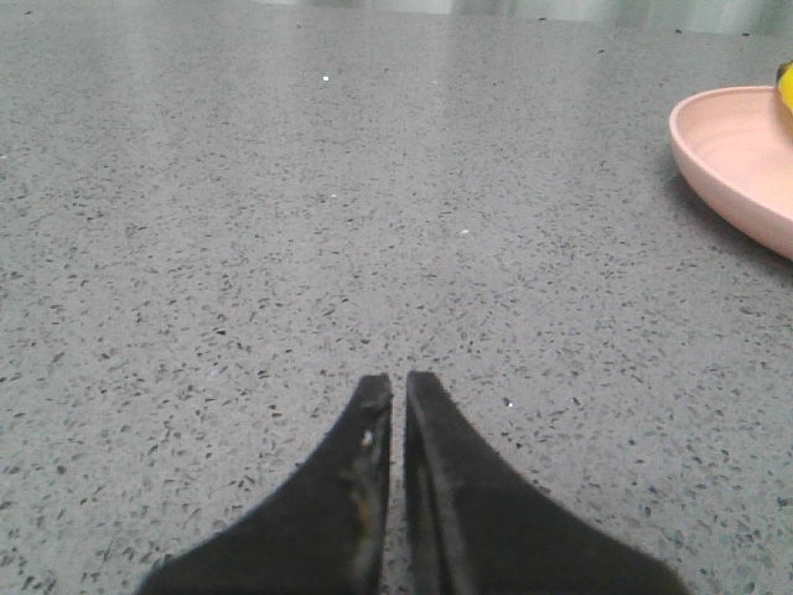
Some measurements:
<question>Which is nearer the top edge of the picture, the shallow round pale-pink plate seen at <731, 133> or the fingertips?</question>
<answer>The shallow round pale-pink plate seen at <731, 133></answer>
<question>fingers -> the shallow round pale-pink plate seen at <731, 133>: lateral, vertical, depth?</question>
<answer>Right: 0.190 metres, up: 0.024 metres, forward: 0.249 metres</answer>
